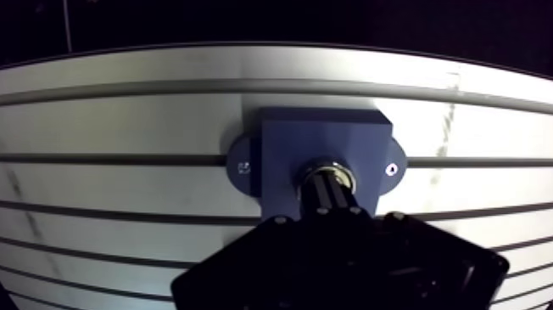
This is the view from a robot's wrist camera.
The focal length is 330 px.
**Kindly provide the distance between the surface at (142, 291) and the surface at (217, 114). Give it in centimetres.**
~19.5 centimetres

**Let me know whether the surface at (142, 291) is farther from the camera than 10 centimetres. Answer yes or no.**
Yes

**How far from the camera would you say the surface at (527, 33) is? Give it in centimetres.**
~17.7 centimetres

**how far away is the surface at (114, 210) from the camera in this shot
Give it in centimetres.**
~22.8 centimetres

**Please give distance of the surface at (14, 82) from the surface at (191, 177). Give it in centimetres.**
~15.6 centimetres

